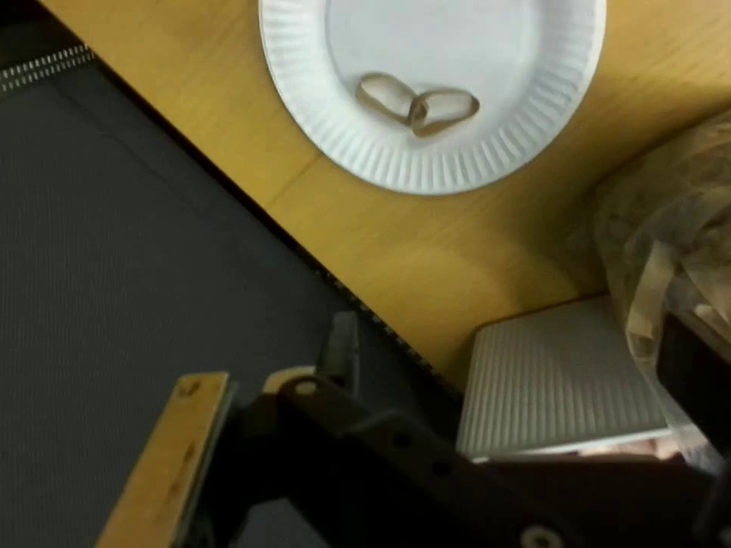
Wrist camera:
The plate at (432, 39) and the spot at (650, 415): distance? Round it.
28 cm
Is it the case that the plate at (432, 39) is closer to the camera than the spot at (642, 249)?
No
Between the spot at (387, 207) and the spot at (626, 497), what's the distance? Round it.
39 cm
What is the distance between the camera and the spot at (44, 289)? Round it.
39 cm
